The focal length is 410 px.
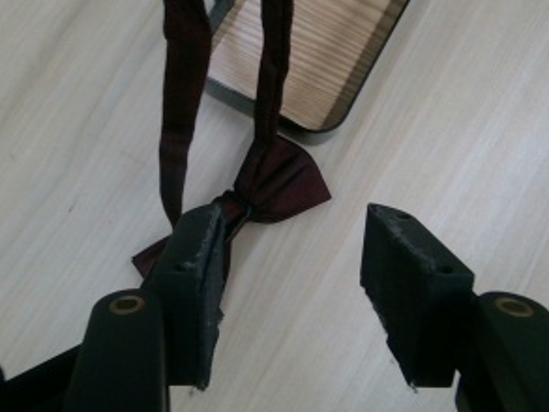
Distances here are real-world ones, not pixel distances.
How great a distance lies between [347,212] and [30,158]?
0.20 m

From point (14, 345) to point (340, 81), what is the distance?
25.5cm

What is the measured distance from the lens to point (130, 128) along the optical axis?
254mm

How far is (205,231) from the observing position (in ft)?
0.29

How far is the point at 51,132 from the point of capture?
0.25 m

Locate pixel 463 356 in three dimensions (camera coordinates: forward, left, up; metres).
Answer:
(0.073, -0.034, -0.027)

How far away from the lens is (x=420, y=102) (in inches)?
10.27

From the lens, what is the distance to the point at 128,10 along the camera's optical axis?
0.26m

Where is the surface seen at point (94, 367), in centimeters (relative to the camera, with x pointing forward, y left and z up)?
(5.4, 2.5, -2.2)

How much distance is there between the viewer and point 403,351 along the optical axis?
8.1 centimetres

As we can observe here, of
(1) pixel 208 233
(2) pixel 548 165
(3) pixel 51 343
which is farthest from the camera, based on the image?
(2) pixel 548 165

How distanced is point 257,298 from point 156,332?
185mm

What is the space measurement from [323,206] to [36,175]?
18.0cm

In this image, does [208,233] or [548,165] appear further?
[548,165]

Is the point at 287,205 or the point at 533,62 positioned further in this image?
the point at 533,62

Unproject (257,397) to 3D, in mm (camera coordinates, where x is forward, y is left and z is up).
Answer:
(236, 10, -113)

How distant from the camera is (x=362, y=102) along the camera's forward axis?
0.26m

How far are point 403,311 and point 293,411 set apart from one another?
0.601ft

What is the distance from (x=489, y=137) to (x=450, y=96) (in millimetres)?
35

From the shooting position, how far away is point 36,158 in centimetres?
25.1

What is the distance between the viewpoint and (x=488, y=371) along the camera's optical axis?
64 mm

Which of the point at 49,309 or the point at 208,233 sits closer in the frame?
the point at 208,233

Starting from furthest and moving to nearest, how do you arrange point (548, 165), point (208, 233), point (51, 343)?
1. point (548, 165)
2. point (51, 343)
3. point (208, 233)
